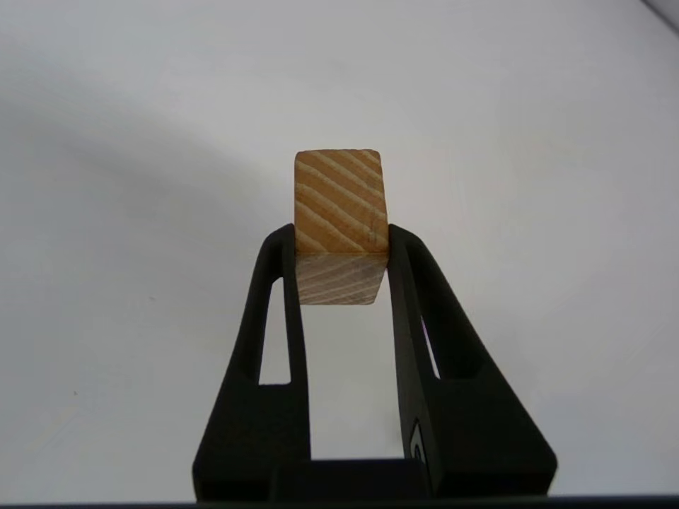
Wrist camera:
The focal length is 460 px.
At what distance from the camera does the rectangular building blocks seen at [340, 222] appear?
~125 millimeters
How far does the surface at [175, 214] sit from the rectangular building blocks seen at [340, 222]?
~189 millimeters
Ranking the surface at [365, 215] and the surface at [386, 119] by distance from the camera, which comes out farther?
the surface at [386, 119]
Measure the straight-line distance from the surface at [365, 215] to the surface at [521, 100].
~259 millimeters
Give me the depth of the surface at [659, 330].
~421 millimeters
Which object, the surface at [175, 214] or the surface at [521, 100], has more distance to the camera?
the surface at [521, 100]
From the camera, how far is the surface at [397, 199]?
~322 millimeters
Need depth of the surface at [471, 155] from the camera.
~331 millimeters
